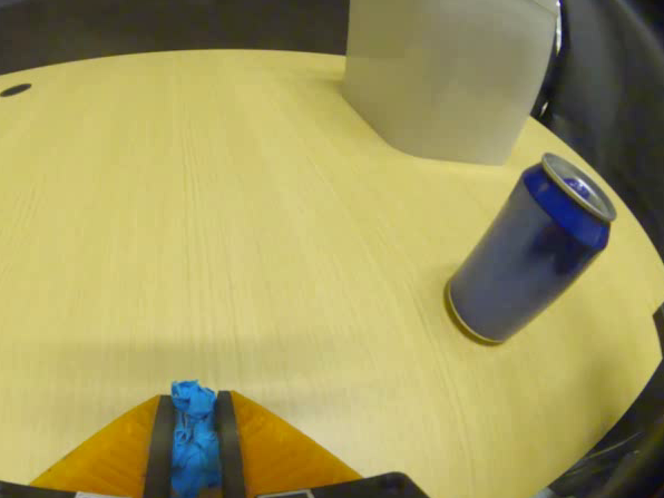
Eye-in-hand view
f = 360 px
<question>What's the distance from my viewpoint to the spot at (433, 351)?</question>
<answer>0.21 m from the camera.</answer>
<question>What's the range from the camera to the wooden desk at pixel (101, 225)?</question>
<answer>The wooden desk at pixel (101, 225) sits about 0.20 m away.</answer>
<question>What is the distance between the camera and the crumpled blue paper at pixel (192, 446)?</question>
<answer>Somewhere near 0.10 m.</answer>
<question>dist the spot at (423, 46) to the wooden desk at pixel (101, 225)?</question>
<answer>About 0.35 m, straight-line.</answer>
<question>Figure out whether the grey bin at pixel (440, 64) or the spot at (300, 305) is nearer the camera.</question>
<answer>The spot at (300, 305) is the nearer one.</answer>
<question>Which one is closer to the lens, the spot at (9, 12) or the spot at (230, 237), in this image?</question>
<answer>It's the spot at (230, 237).</answer>
